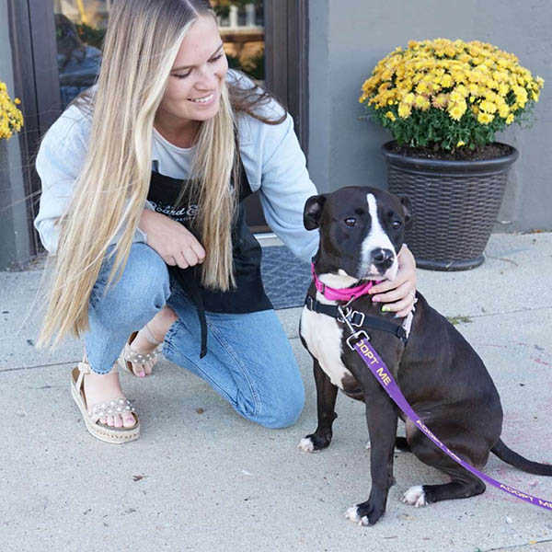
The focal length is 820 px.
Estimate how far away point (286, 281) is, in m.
4.578
